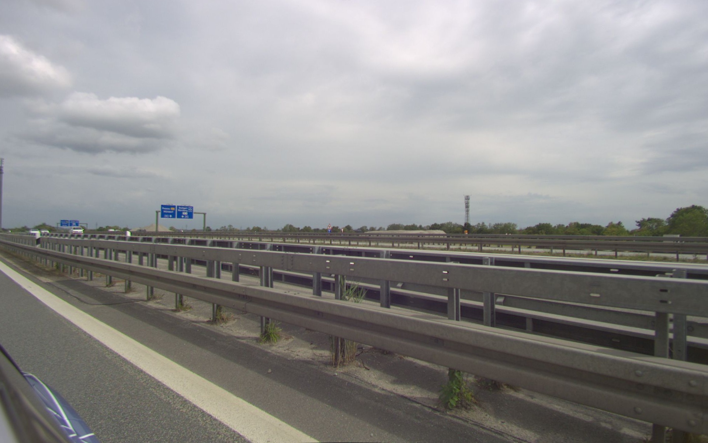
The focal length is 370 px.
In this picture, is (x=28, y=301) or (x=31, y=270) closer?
(x=28, y=301)

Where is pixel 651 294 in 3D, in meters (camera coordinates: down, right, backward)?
(0.40, 1.69, -2.06)

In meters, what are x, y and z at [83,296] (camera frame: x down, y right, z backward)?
(1.65, -5.91, -8.22)

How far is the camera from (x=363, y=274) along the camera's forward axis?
37.8ft

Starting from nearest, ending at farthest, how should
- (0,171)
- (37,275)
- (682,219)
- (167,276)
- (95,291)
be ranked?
(95,291) → (167,276) → (37,275) → (0,171) → (682,219)

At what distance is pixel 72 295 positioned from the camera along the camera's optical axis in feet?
27.4

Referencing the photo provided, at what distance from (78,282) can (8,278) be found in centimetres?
315

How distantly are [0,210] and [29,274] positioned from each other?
47.4 meters

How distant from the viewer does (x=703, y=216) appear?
6900 centimetres

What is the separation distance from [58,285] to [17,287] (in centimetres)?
93

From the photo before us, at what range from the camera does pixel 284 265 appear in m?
14.8

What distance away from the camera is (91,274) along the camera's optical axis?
34.0ft

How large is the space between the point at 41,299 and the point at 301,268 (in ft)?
24.2

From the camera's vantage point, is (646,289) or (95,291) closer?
(646,289)

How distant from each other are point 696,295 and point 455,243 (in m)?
19.2

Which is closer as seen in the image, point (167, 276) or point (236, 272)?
point (236, 272)

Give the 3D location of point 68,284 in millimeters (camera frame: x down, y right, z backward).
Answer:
(1696, -7684, -10079)

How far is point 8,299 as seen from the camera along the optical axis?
26.0 ft

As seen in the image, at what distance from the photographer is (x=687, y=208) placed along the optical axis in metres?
76.7

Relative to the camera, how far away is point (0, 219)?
46927 millimetres

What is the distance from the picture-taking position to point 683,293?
1.98m

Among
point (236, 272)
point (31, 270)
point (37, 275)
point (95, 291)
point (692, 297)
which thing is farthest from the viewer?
point (31, 270)

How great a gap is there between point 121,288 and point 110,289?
1.30 ft
